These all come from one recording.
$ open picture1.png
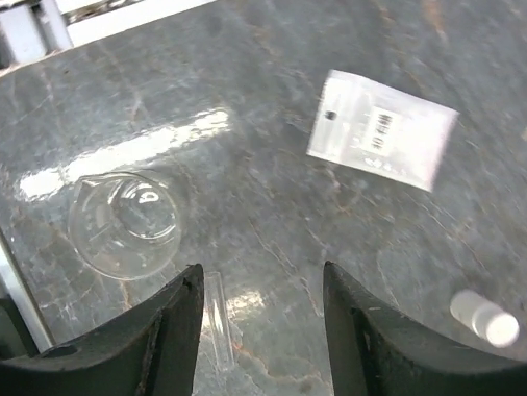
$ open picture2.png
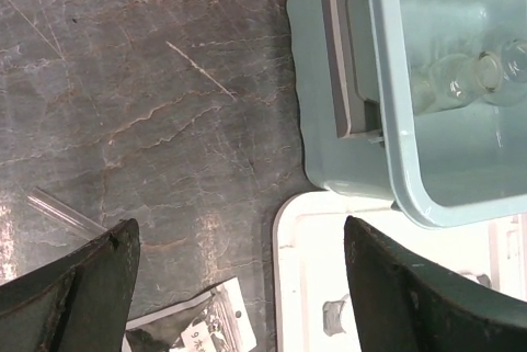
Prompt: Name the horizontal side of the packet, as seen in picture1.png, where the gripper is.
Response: left

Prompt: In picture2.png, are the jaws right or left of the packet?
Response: right

